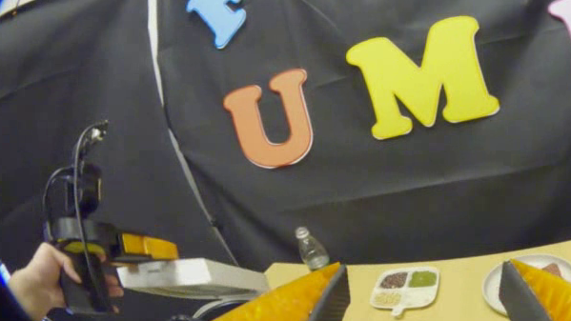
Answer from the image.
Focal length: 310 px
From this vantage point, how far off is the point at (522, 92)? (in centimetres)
56.3 centimetres
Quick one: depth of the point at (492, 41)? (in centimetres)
58.0 centimetres
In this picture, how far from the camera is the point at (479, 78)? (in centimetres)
62.2 centimetres
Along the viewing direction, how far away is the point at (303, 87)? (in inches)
35.0 inches
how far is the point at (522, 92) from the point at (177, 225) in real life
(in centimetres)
125.5 centimetres
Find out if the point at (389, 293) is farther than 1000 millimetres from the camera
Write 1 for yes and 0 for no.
0
